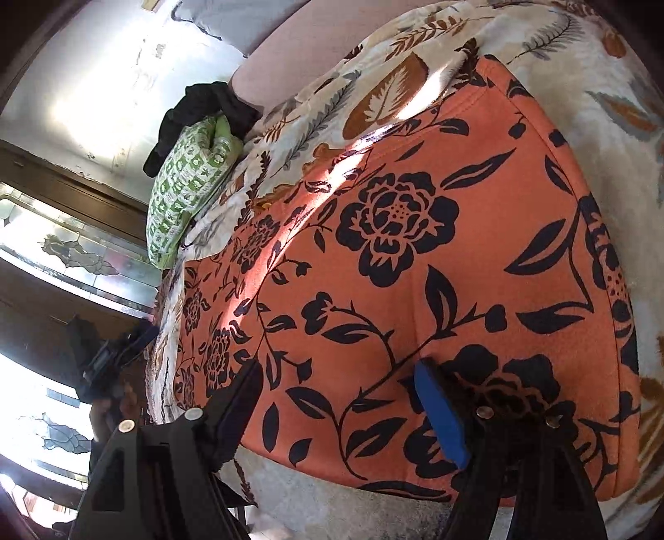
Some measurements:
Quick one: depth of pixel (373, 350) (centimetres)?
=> 12.4cm.
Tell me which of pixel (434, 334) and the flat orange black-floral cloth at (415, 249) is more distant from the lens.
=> The flat orange black-floral cloth at (415, 249).
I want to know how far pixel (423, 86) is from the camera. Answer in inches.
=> 8.1in.
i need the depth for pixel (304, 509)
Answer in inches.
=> 5.6in.
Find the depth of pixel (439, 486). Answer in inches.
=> 3.0in.
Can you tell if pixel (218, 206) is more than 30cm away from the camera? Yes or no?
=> Yes.
